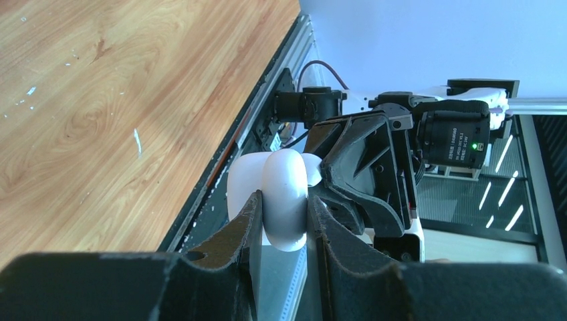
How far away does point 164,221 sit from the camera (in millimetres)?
369

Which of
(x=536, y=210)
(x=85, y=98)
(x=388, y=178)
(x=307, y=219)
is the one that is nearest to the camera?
(x=307, y=219)

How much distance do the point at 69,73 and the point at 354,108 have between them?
0.429m

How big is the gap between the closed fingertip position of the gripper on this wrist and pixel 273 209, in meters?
0.015

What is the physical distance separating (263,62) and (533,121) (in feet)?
16.595

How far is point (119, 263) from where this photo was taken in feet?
0.111

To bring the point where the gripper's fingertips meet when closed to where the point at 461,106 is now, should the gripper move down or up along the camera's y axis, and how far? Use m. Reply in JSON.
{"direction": "up", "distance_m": 0.070}

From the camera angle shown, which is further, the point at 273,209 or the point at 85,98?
the point at 85,98

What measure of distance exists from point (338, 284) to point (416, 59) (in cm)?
83.5

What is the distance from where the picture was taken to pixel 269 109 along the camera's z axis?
587 millimetres

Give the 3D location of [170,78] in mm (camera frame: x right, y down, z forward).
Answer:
(-147, -105, 357)

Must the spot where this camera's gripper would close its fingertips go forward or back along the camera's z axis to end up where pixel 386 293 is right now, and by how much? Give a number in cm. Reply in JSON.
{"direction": "back", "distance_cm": 10.6}

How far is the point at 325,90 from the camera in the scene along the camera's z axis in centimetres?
54.2

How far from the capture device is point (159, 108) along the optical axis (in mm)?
347

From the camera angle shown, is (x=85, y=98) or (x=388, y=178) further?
(x=85, y=98)

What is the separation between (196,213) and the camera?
42.8 cm

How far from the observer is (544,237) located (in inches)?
131.55

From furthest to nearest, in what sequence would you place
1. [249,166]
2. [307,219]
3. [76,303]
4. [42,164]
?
[42,164]
[249,166]
[307,219]
[76,303]

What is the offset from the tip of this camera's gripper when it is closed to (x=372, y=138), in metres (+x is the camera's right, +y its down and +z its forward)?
(0.060, -0.035, 0.055)

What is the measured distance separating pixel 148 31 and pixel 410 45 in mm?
650

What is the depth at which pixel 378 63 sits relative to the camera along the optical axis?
811 millimetres

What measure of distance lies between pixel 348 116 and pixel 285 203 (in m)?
0.117

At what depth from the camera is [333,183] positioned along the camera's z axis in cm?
16.1

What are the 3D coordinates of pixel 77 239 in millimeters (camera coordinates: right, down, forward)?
(-201, 73, 272)

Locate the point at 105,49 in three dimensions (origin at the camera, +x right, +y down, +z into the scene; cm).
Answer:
(-18.0, -11.2, 28.1)

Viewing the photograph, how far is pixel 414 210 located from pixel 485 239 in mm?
4315

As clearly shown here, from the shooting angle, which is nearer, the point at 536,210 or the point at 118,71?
the point at 118,71
